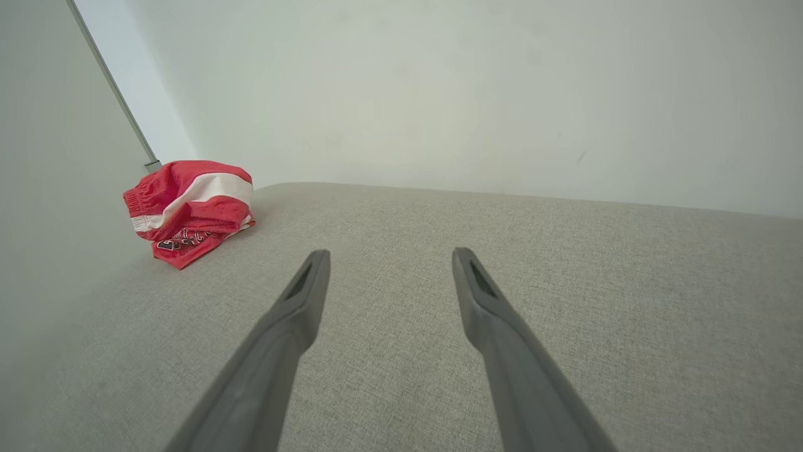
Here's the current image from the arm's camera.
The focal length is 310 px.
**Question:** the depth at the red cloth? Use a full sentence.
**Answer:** Measured from the camera, the red cloth is 36.8 centimetres away.

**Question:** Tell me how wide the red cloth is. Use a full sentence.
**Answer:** To fit around the red cloth, the fingers should spread 14.5 centimetres.

